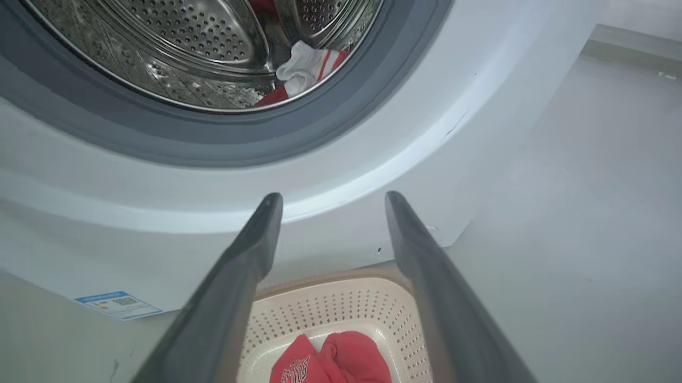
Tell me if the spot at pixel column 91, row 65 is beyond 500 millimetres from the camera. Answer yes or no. No
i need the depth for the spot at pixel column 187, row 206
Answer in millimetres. Depth: 281 millimetres.
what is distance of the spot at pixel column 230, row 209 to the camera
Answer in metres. Close to 0.298 metres.
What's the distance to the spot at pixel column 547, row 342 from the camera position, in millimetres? It's roughly 411 millimetres from the lens.
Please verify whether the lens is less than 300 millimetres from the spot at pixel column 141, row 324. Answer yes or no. No
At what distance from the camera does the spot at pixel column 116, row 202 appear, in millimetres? That's 255 millimetres.
